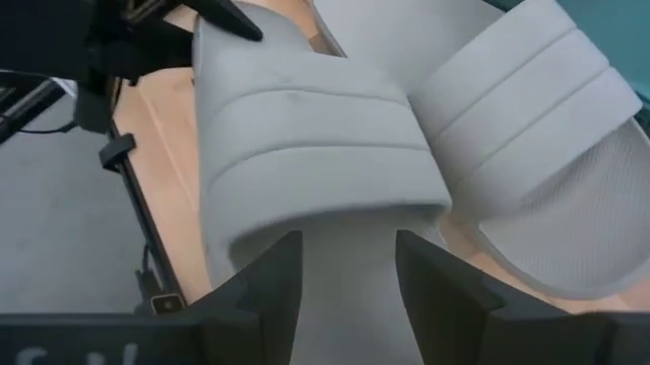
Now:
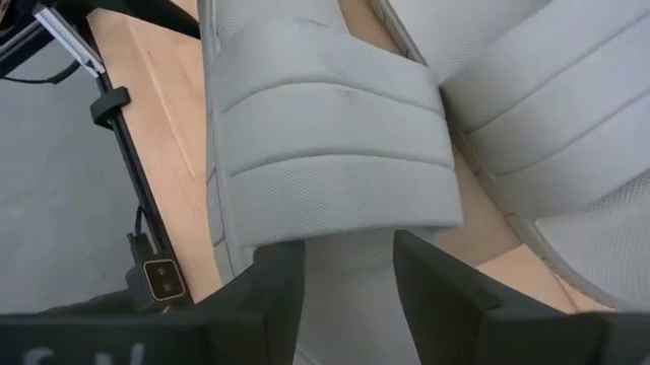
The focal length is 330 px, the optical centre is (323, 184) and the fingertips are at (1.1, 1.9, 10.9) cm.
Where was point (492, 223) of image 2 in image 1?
[453, 233]
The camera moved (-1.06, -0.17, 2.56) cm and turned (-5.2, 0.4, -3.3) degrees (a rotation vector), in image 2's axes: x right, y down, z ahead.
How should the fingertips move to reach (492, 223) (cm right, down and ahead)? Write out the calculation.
Same point in image 1: (453, 233)
Lens distortion: small
Without the rotation = (453, 233) rotated by (5.2, -0.4, 3.3) degrees = (447, 210)
Disparity in x = 447 − 492 = -45 px
Pixels from centre = 447 − 323 = 124 px
Depth = (focal length × move right − pixels from centre × move ahead) / disparity = (330 × (-1.06) − 124 × 2.56) / (-45) = (-349.8 − 317.44) / (-45) = -667.24 / (-45) = 14.8 cm
Right of the camera = (x − centre x) × depth / focal length = (492 − 323) × 14.8 / 330 = 7.6 cm
Down from the camera = (y − centre y) × depth / focal length = (223 − 184) × 14.8 / 330 = 1.7 cm
Offset = (right, down, depth) − fingertips = (7.6, 1.7, 14.8) − (1.1, 1.9, 10.9) = (6.5, -0.2, 3.9) cm
Is that point where the fingertips would close? no
